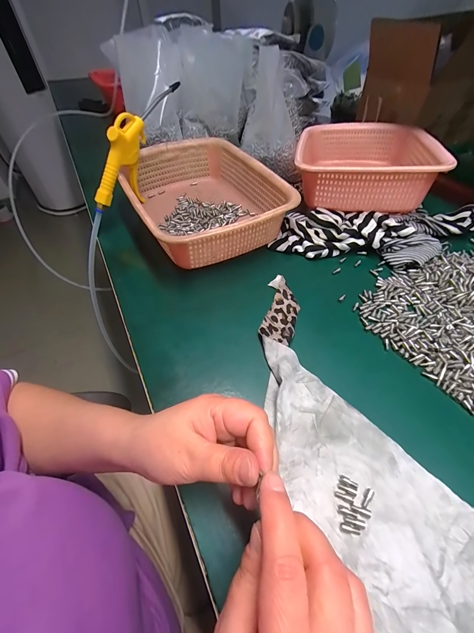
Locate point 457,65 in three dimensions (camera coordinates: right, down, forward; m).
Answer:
(0.387, -0.439, 0.488)

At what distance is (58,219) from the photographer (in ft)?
7.70

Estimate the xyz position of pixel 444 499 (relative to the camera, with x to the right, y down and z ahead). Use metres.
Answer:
(0.162, 0.143, 0.217)

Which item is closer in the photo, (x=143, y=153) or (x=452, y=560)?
(x=452, y=560)

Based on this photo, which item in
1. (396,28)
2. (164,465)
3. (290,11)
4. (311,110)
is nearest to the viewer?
(164,465)

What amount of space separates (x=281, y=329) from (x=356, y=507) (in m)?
0.18

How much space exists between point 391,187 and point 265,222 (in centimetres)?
18.8

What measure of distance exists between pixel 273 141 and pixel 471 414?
1.693ft

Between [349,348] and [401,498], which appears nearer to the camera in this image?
[401,498]

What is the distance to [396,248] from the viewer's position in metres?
0.40

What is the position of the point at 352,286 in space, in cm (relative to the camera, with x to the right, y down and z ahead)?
(15.5, -4.1, 37.4)

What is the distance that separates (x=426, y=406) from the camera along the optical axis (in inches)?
10.75

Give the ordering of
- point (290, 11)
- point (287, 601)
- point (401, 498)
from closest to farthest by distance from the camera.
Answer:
point (287, 601) < point (401, 498) < point (290, 11)

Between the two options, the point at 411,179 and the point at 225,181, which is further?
the point at 225,181

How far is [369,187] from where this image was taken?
40.1 centimetres

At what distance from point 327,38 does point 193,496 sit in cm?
130.2

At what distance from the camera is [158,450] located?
0.19 metres

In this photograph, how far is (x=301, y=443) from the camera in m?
0.25

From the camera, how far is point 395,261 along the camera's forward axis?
1.300ft

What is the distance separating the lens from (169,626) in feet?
0.93

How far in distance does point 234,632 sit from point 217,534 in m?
0.07

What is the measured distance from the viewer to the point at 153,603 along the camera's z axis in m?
0.28

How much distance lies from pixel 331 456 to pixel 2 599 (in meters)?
0.22
